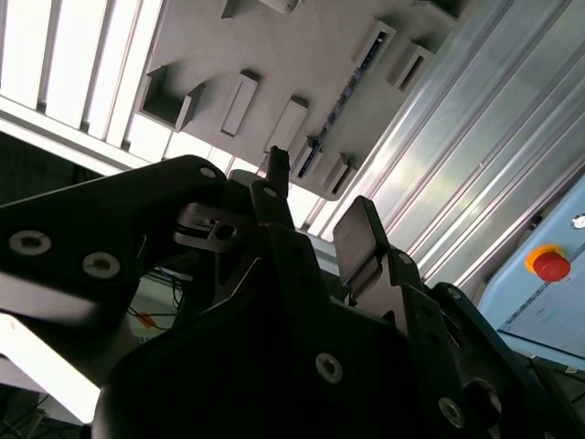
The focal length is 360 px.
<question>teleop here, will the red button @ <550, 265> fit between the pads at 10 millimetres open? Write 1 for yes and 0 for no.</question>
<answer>0</answer>
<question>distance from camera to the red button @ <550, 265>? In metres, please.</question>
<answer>0.348 metres.</answer>
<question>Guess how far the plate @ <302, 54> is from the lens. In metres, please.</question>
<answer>0.297 metres.</answer>
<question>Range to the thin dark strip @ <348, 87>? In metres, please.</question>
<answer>0.305 metres.</answer>
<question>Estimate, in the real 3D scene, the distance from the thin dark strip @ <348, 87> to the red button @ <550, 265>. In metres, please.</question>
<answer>0.261 metres.</answer>
